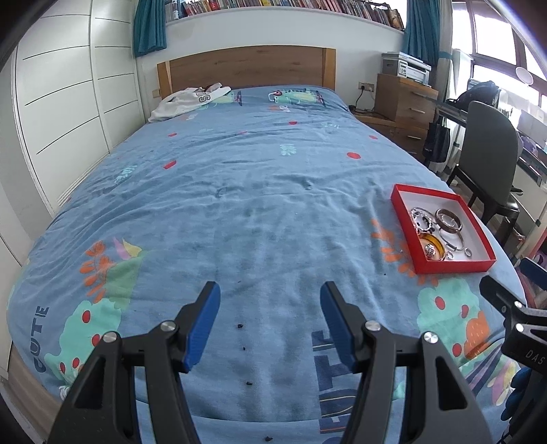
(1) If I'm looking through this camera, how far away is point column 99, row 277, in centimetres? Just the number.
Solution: 27.5
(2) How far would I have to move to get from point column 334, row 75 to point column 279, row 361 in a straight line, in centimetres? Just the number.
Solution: 199.8
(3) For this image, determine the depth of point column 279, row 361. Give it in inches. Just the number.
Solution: 7.9
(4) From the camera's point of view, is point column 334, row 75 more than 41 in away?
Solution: yes
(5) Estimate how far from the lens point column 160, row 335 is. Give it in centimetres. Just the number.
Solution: 6.6
